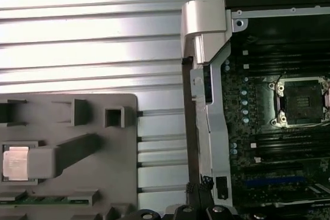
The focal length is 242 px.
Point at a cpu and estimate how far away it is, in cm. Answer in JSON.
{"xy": [15, 164], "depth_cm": 35.3}
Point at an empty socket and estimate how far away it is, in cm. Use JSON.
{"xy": [299, 102], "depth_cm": 36.5}
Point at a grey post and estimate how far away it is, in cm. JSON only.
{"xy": [65, 152], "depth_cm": 26.1}
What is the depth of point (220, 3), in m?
0.21
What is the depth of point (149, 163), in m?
0.38
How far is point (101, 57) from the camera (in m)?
0.38
